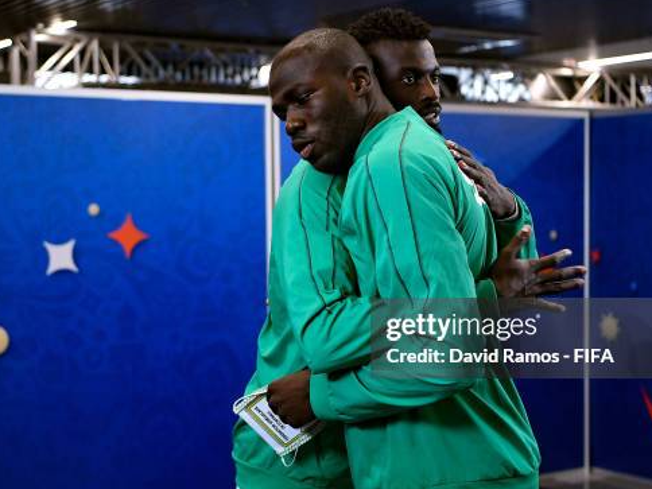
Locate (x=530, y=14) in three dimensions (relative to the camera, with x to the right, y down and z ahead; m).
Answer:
(1.72, -1.95, 10.07)

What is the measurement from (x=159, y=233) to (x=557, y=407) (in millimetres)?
2264

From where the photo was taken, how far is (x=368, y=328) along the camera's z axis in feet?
5.05

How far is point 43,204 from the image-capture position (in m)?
4.27

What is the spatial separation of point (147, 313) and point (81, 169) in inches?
23.4

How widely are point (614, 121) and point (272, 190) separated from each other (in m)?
1.93

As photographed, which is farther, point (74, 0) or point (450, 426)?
point (74, 0)

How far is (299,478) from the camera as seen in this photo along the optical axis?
6.28 ft

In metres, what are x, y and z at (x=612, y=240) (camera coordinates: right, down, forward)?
(1.37, -0.02, 5.73)

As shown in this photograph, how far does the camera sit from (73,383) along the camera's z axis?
432cm

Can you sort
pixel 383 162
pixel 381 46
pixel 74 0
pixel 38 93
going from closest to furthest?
pixel 383 162
pixel 381 46
pixel 38 93
pixel 74 0

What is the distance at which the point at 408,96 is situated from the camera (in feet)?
6.68

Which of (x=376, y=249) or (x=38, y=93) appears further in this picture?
(x=38, y=93)

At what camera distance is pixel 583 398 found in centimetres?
579

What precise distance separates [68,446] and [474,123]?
2346 millimetres

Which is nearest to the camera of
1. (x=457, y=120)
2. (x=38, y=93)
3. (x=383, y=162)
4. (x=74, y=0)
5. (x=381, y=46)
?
(x=383, y=162)

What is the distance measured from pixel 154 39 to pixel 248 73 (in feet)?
10.6

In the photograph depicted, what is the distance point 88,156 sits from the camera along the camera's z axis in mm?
4343

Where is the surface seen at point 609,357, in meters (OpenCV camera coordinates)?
(0.95, 0.38, 4.00)

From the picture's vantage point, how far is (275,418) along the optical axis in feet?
5.94

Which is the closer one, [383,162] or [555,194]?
[383,162]

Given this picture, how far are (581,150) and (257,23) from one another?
5352 millimetres

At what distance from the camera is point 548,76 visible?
12.7m
